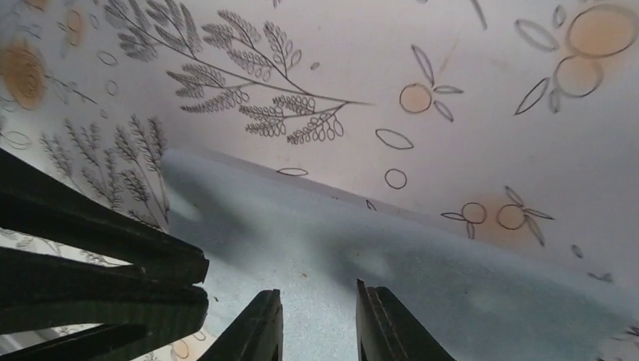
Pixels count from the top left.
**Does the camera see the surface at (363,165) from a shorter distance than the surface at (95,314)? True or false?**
False

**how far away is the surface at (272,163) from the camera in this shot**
117 mm

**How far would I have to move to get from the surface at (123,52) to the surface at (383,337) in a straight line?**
135 mm

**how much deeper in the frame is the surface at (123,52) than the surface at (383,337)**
66 mm

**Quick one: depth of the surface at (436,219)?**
99 mm

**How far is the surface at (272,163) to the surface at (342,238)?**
33 mm

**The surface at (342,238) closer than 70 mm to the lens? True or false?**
False

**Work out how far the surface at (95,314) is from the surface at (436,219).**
89 mm

